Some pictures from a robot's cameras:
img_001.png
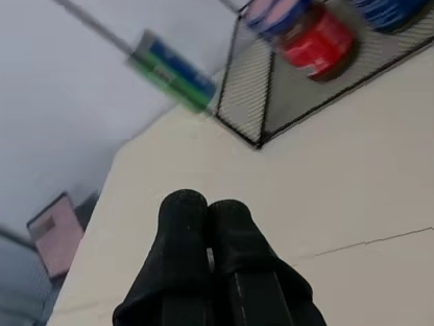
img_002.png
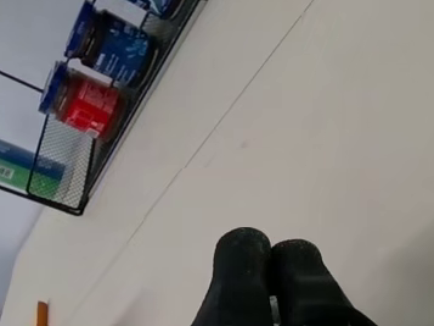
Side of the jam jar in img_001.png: right.
